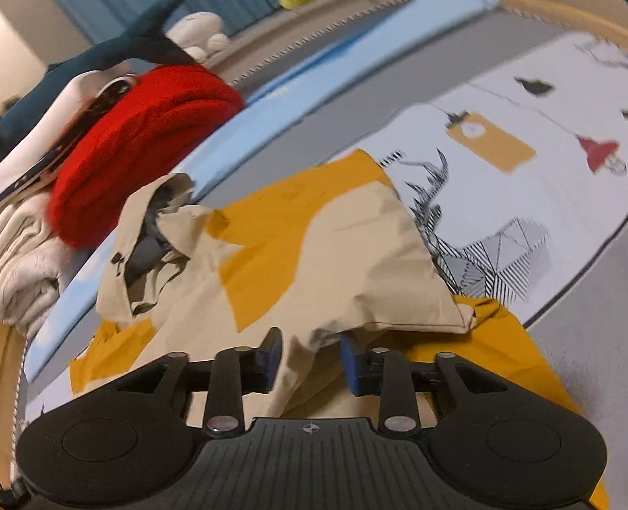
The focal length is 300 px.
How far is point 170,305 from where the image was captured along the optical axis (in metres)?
0.36

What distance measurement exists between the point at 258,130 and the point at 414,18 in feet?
1.59

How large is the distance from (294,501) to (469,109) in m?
0.44

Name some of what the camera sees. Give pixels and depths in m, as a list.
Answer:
- red knit (145, 144): 0.543 m

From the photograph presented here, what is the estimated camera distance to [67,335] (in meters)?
0.56

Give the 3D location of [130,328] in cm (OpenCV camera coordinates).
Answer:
(-25.4, 9.9, 35.1)

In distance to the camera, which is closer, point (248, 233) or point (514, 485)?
point (514, 485)

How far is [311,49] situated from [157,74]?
1.560 feet

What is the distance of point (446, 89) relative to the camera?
0.38 metres

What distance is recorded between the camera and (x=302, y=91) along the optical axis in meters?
0.56

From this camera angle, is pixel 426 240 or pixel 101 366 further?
pixel 101 366

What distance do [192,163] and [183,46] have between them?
678 millimetres

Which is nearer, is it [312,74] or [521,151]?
[521,151]

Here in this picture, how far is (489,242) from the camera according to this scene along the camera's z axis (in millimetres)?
229

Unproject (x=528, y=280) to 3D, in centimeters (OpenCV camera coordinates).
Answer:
(17.0, 1.8, 19.4)

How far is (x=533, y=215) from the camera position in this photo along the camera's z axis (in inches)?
8.61

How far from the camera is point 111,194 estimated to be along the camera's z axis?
0.58m

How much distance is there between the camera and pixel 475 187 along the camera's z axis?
0.874 feet
